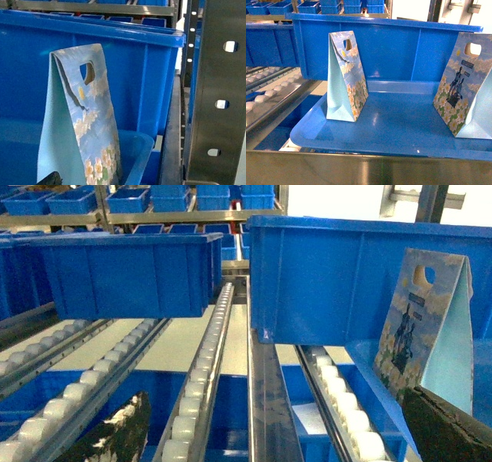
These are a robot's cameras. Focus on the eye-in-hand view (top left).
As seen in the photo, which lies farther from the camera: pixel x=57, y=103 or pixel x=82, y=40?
Pixel x=82, y=40.
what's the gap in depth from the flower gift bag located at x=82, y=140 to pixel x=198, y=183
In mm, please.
Around 36mm.
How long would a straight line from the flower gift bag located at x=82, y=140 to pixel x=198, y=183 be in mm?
Around 123mm.
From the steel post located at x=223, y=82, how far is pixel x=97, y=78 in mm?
Around 124mm.
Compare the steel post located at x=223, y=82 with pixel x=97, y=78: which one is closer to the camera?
The steel post located at x=223, y=82.
